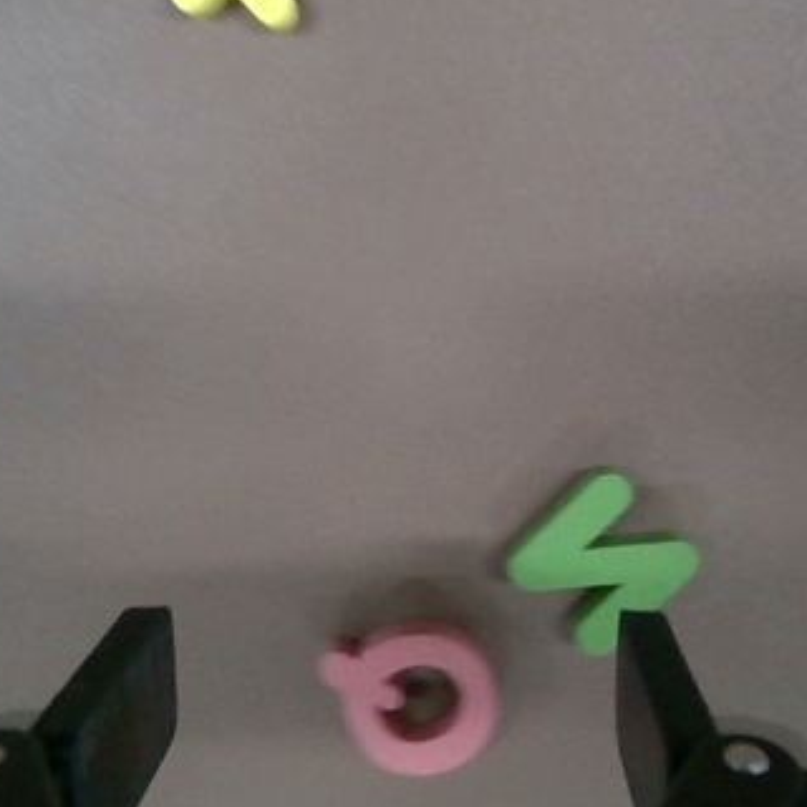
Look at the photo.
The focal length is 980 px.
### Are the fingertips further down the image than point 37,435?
Yes.

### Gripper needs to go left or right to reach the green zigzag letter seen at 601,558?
Going by the photo, right.

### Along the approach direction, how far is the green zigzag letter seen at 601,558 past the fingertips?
About 1.6 in, forward only.

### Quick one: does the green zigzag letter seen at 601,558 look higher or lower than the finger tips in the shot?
In the shot, the green zigzag letter seen at 601,558 appears higher than the finger tips.

